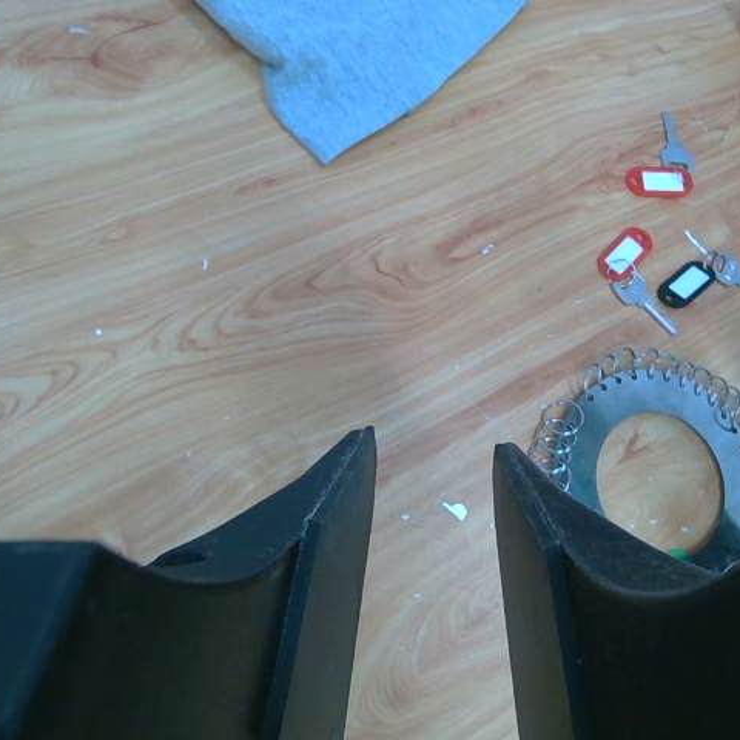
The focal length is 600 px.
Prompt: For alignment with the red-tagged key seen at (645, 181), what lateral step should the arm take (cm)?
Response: 14.1 to the right

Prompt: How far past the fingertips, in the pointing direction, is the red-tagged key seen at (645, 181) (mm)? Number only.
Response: 291

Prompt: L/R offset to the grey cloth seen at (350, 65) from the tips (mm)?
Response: 55 to the left

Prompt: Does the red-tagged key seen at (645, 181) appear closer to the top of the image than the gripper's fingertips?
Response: yes

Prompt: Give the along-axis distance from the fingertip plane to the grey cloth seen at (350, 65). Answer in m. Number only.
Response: 0.288

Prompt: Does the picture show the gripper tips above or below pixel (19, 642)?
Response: above

